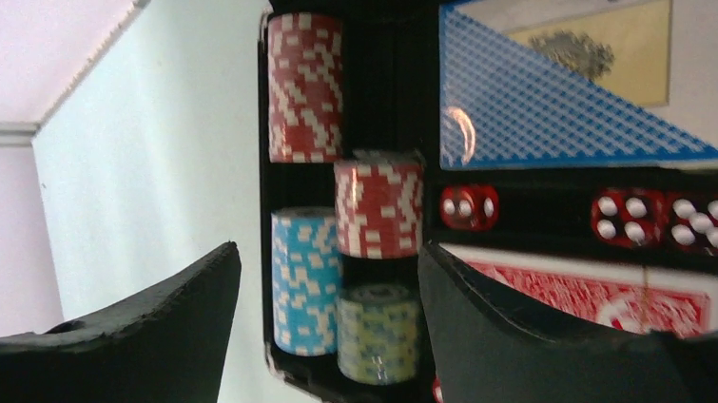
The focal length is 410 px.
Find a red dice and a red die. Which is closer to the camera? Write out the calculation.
Red dice: at (697, 229), depth ≈ 11.9 cm
Red die: at (470, 202), depth ≈ 16.1 cm
Depths: 11.9 < 16.1
Answer: red dice
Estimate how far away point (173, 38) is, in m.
0.336
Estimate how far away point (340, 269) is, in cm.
20.4
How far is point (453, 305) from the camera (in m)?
0.105
